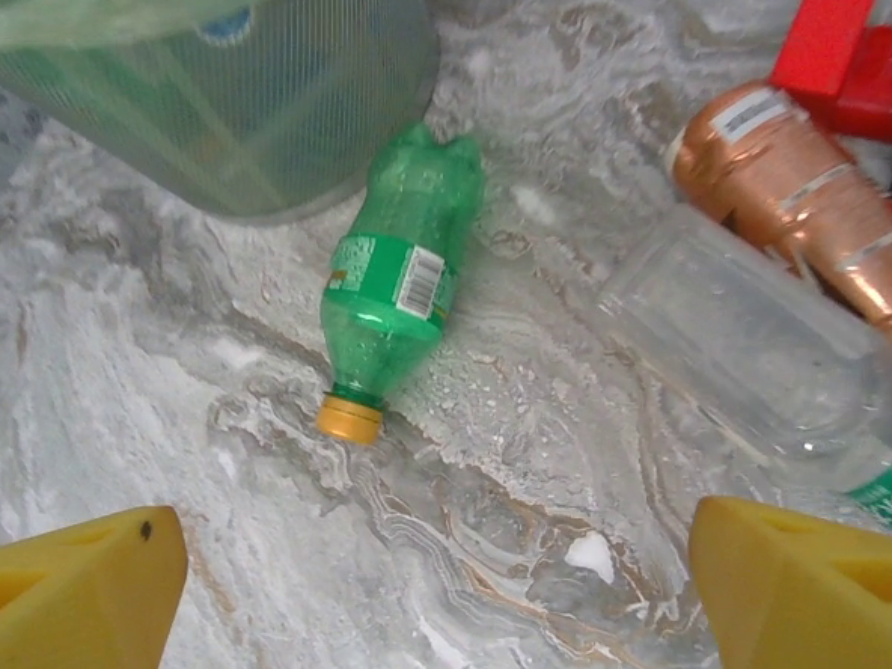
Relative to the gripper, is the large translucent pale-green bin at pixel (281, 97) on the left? Yep.
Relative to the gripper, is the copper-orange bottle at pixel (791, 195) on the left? Nope.
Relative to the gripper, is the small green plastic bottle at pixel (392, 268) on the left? Yep.
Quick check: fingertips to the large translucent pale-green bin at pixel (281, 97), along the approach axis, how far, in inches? 8.7
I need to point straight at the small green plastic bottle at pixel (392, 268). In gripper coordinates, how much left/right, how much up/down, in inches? left by 0.7, down by 1.1
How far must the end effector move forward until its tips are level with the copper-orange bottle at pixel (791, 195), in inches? 6.0
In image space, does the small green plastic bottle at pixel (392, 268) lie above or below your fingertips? Above.
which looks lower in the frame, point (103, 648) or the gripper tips Point (103, 648).
